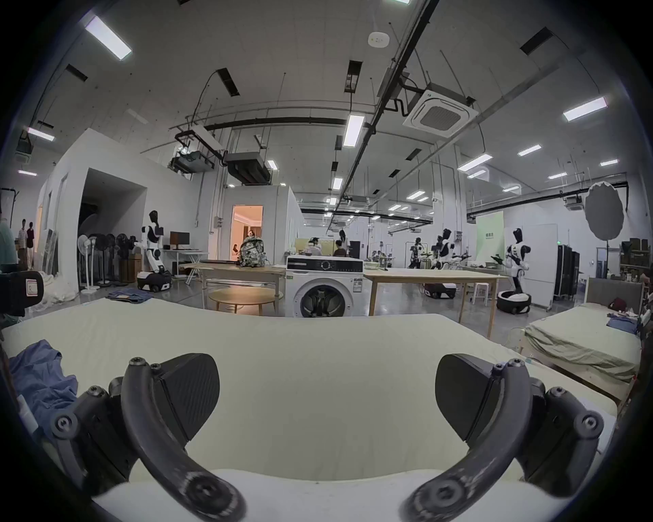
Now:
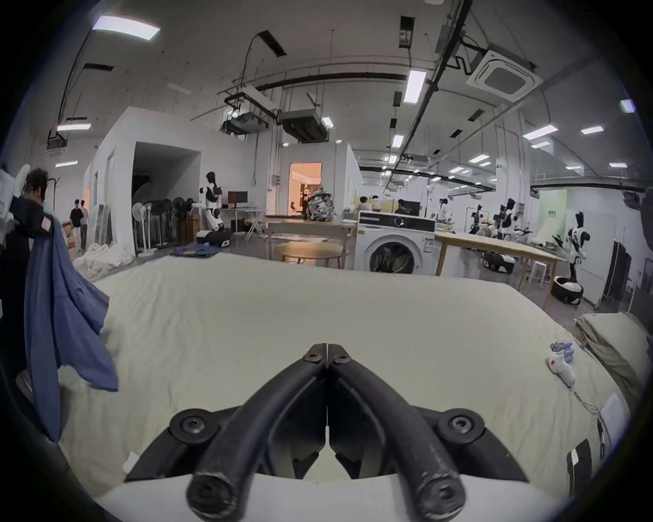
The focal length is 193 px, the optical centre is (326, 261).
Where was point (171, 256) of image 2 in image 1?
[107, 299]
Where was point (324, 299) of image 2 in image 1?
[238, 348]
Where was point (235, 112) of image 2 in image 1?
[184, 149]
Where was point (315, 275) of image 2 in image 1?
[236, 325]
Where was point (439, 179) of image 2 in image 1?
[379, 218]
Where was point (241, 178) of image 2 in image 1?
[184, 218]
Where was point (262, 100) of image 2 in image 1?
[210, 140]
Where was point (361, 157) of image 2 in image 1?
[304, 200]
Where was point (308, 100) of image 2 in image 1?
[255, 142]
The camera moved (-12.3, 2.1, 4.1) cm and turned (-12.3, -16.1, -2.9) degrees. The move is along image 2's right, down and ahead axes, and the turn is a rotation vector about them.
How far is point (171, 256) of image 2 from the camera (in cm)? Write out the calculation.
In image 1: (107, 299)
Lens distortion: too large to triangulate
Estimated depth ≈ 89.5 cm
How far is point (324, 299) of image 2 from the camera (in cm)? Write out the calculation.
In image 1: (238, 348)
Lens distortion: too large to triangulate
Estimated depth ≈ 63.9 cm
